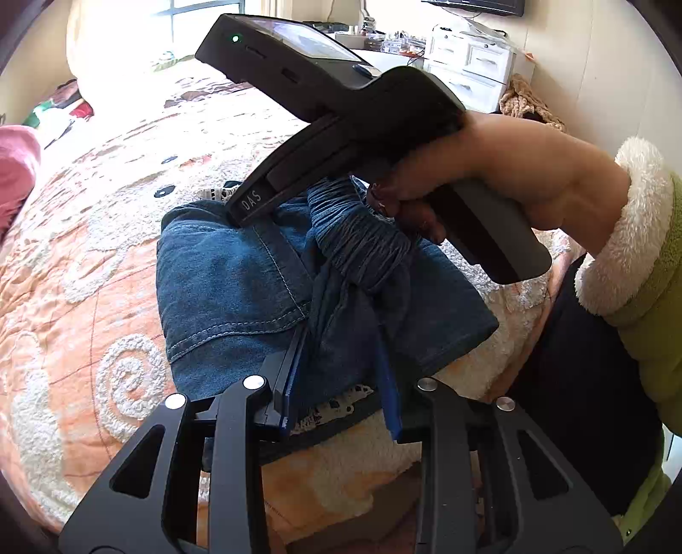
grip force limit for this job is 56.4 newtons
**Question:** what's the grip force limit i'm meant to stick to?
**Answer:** the grip force limit is 56.4 newtons.

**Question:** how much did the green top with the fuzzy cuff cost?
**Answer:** can't tell from a photo

**Question:** Tell me the distance between point x=218, y=66 and the jeans @ x=230, y=294. Answer in cm. Don't use digits.
**Answer:** Eleven centimetres.

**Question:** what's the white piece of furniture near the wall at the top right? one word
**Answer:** drawers

**Question:** How far is point x=218, y=66 from where the picture was taken in cm? Don't use digits.
**Answer:** Eight centimetres.

**Question:** The jeans @ x=230, y=294 are less than 8 centimetres from camera, true? (yes/no)
**Answer:** No.

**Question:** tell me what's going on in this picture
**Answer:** a hand is holding a black handheld device over folded blue denim on a patterned cover, with a black gripper reaching in from below.

